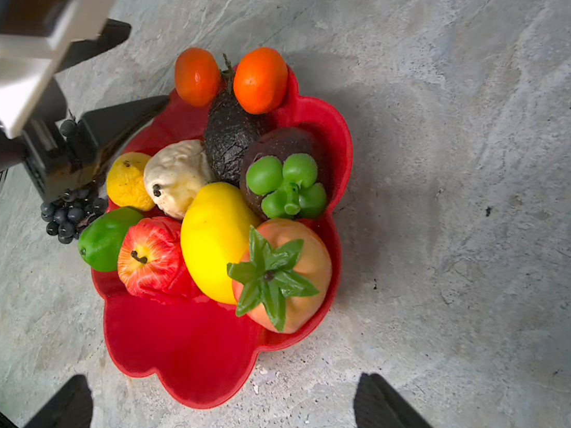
Please identify which of the small lemon at column 127, row 180 and the apple at column 148, row 259 is nearest the camera.
Answer:
The apple
Please tell me the depth of the red fruit bowl at column 184, row 351 as seen from the camera.
Answer:
26 centimetres
Can you tell if the large lemon at column 213, row 238 is closer to the camera than the toy persimmon at column 289, row 281?
Answer:
No
Distance from camera to pixel column 425, row 224: does it exceed 10 centimetres?
Answer:
Yes
